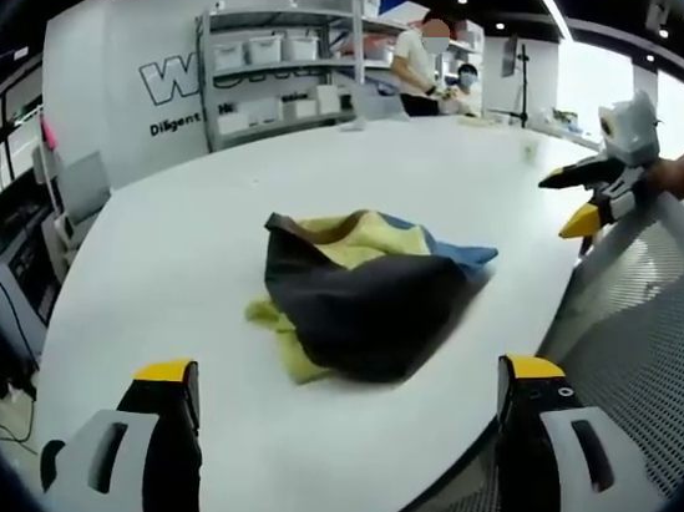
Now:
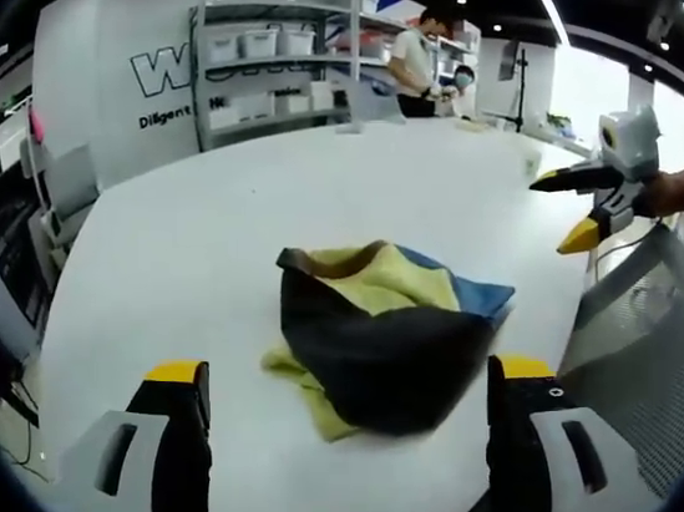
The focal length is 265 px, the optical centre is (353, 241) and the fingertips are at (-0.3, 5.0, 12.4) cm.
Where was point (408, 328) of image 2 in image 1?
[376, 271]
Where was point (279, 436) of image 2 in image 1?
[252, 378]
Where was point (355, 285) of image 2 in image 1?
[339, 249]
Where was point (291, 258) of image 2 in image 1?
[278, 221]
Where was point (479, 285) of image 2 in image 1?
[460, 248]
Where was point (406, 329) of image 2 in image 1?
[375, 272]
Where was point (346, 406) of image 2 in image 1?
[318, 351]
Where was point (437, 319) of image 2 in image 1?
[407, 264]
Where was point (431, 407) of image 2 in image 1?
[404, 352]
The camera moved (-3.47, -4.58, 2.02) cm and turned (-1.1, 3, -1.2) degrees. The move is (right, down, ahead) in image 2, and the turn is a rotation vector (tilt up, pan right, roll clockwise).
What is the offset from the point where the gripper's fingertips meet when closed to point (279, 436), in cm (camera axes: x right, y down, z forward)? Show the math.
Match in image 1: (252, 378)
Lens distortion: too large to triangulate
Estimated depth ≈ 15.7 cm
Right of the camera ≈ -5.7 cm
Down from the camera ≈ 15.0 cm
From the fingertips = (right, down, depth) - fingertips = (-5.7, 15.0, 15.7) - (-0.3, 5.0, 12.4) = (-5.4, 10.0, 3.3) cm
If I closed now, would that point be between the fingertips? no
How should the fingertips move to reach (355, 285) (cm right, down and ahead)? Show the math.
Match in image 1: (339, 249)
Lens distortion: small
Without the rotation = (339, 249) rotated by (1.1, -3, 1.2) degrees = (325, 243)
Parallax in y = 243 - 285 = -42 px
Pixels from centre = 243 - 241 = 2 px
Depth = (focal length × move down - pixels from centre × move ahead) / parallax = (265 × (-4.58) - 2 × 2.02) / (-42) = (-1213.7 - 4.04) / (-42) = -1217.74 / (-42) = 29.0 cm
Right of the camera = (x - centre x) × depth / focal length = (355 - 353) × 29.0 / 265 = 0.2 cm
Down from the camera = (y - centre y) × depth / focal length = (285 - 241) × 29.0 / 265 = 4.8 cm
From the fingertips = (right, down, depth) - fingertips = (0.2, 4.8, 29.0) - (-0.3, 5.0, 12.4) = (0.5, -0.2, 16.6) cm
If I closed now, would that point be between the fingertips? no
